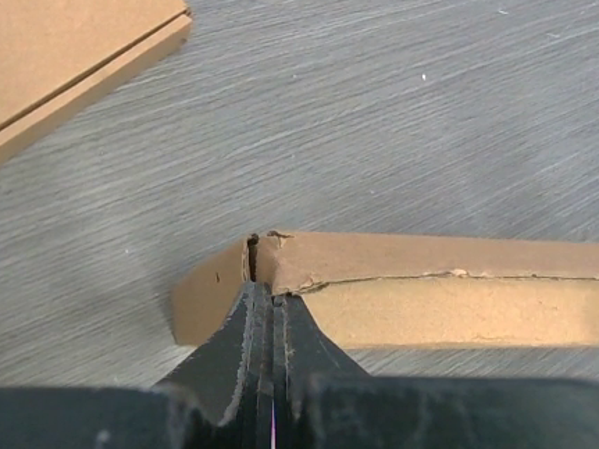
1. How far does the point at (438, 209) lie from the point of view of this shot?
[A] 34 centimeters
[B] 59 centimeters
[C] 20 centimeters
A
2. Tell me the depth offset from the point at (419, 296) to the point at (113, 157).
[A] 16 centimeters
[B] 11 centimeters
B
3. Tell me the distance between the camera and the point at (207, 392).
[A] 4 centimeters
[B] 16 centimeters
[C] 8 centimeters
C
4. Which is nearer in depth, the point at (206, 382) or the point at (267, 88)?
[A] the point at (267, 88)
[B] the point at (206, 382)
B
5. I'm checking: the point at (182, 217) further than 46 centimeters from the camera?
[A] No
[B] Yes
A
6. How much distance lies between the point at (182, 217) and the point at (207, 392), point to point?
[A] 21 centimeters
[B] 12 centimeters
A
